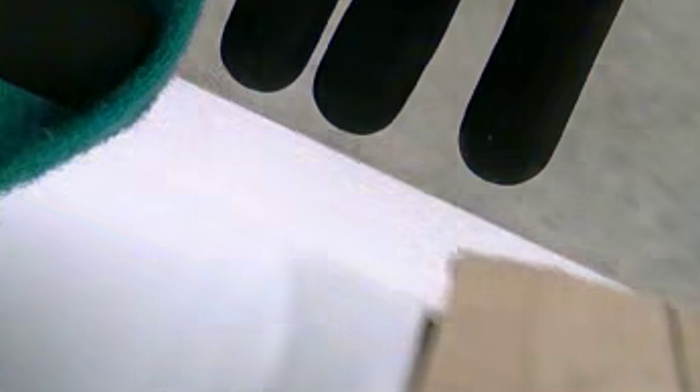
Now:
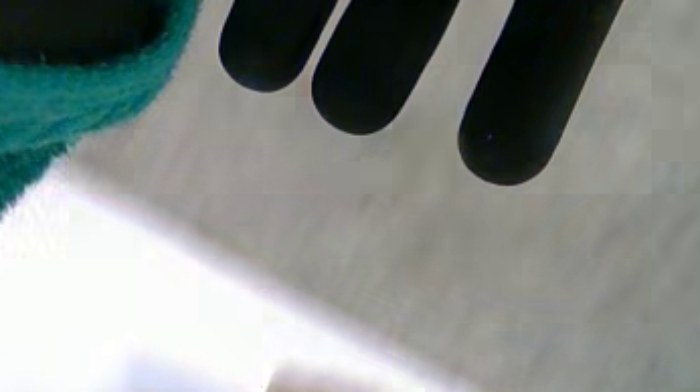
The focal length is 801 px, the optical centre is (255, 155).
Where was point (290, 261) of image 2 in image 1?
[424, 152]
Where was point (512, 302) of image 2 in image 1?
[668, 175]
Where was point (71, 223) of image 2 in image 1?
[201, 126]
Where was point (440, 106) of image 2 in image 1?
out of view
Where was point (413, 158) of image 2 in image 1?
hidden
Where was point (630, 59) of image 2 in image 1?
out of view
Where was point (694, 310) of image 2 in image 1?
out of view
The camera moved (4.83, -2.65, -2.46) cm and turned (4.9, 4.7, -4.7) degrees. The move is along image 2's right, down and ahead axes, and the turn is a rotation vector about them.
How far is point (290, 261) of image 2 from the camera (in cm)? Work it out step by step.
Same point in image 1: (424, 152)
Lens distortion: small
Corrected for the turn = (424, 152) rotated by (-4.9, -4.7, 4.7) degrees = (354, 231)
Disparity in x = 354 - 290 = 64 px
Pixels from centre = 354 - 255 = 99 px
Depth = (focal length * move right - pixels from centre * move ahead) / disparity = (801 * 4.83 - 99 * (-2.46)) / 64 = (3868.83 - (-243.54)) / 64 = 4112.37 / 64 = 64.3 cm
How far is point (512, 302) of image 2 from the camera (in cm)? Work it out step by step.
Same point in image 1: (668, 175)
Lens distortion: small
Corrected for the turn = (668, 175) rotated by (-4.9, -4.7, 4.7) degrees = (585, 272)
Disparity in x = 585 - 512 = 73 px
Pixels from centre = 585 - 255 = 330 px
Depth = (focal length * move right - pixels from centre * move ahead) / disparity = (801 * 4.83 - 330 * (-2.46)) / 73 = (3868.83 - (-811.8)) / 73 = 4680.63 / 73 = 64.1 cm
